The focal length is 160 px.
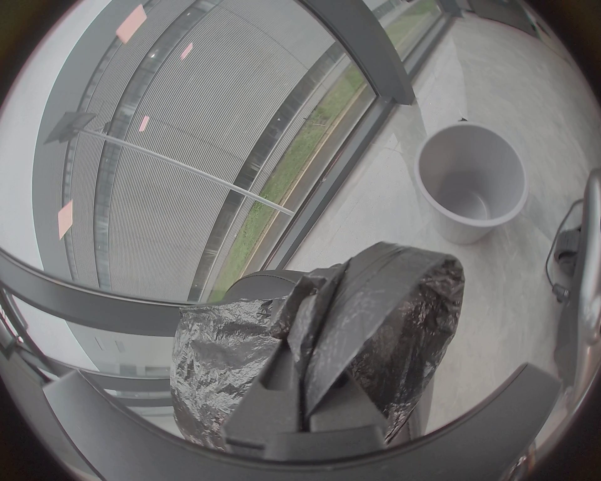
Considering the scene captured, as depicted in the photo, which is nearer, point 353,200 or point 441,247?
point 441,247

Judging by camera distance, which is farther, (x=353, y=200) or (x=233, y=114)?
(x=353, y=200)

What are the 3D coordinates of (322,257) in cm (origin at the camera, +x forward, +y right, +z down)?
(65.6, 8.7, 6.8)

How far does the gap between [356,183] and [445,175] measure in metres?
0.362

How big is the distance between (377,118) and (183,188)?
31.77 inches

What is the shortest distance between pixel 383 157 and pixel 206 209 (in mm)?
700

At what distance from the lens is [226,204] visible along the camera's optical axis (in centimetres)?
54.4

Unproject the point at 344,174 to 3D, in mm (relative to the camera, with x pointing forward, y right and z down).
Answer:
(646, 186, -281)

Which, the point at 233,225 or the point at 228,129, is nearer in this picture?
the point at 228,129

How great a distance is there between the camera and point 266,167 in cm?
54.7

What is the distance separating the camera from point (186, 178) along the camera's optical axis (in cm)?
42.5

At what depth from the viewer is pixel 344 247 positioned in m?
0.601

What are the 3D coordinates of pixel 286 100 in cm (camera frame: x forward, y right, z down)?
(44.3, -4.9, -47.2)

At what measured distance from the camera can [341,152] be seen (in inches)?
25.77

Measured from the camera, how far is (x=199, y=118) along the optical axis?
13.81 inches

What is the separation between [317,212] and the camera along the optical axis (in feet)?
2.243

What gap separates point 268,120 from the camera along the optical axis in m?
0.457

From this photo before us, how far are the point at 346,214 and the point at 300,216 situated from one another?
20.2 cm

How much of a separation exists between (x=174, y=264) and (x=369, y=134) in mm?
976

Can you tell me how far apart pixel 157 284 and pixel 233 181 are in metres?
0.539

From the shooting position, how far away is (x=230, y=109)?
38.1 cm
